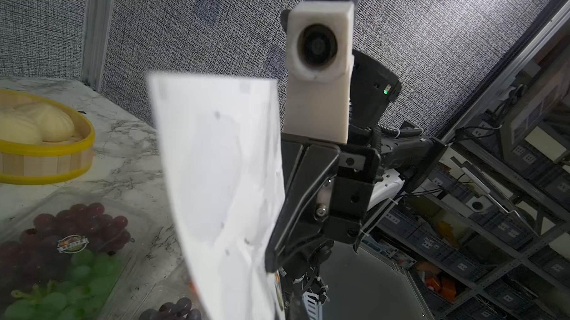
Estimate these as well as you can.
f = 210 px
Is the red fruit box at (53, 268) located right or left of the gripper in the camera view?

left

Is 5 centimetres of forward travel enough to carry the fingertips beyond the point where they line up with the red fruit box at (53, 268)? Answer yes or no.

no

